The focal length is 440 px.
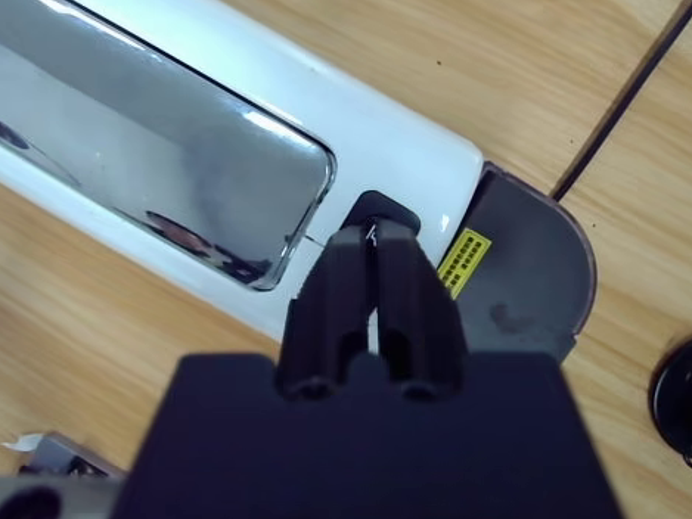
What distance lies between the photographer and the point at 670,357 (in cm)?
33.1

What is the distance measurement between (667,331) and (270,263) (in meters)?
0.343

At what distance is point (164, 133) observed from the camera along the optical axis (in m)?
0.130

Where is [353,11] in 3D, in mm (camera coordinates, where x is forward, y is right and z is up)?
(320, 5, 184)

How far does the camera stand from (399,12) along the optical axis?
1.037 ft

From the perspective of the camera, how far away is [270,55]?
0.137 m

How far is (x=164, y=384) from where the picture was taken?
1.287ft

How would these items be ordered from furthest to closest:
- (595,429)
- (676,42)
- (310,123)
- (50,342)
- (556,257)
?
(50,342), (595,429), (676,42), (556,257), (310,123)

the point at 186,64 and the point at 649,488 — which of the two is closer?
the point at 186,64

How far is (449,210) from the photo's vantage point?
0.421ft

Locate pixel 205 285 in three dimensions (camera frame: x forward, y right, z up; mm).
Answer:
(145, -45, -8)

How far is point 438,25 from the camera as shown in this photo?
0.314m

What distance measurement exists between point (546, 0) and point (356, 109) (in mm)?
259

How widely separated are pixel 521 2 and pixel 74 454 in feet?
1.718

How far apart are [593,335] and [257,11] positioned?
0.361 metres

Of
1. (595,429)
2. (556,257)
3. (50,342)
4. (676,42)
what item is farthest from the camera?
(50,342)

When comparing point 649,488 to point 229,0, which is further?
point 649,488

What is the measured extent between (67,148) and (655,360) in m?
0.403

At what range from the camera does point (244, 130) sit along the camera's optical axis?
128 mm

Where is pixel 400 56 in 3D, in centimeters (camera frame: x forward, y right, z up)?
(32.1, 4.1, 15.1)

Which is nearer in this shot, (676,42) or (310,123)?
(310,123)

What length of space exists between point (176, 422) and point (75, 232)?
38.8 centimetres

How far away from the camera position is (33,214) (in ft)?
1.246
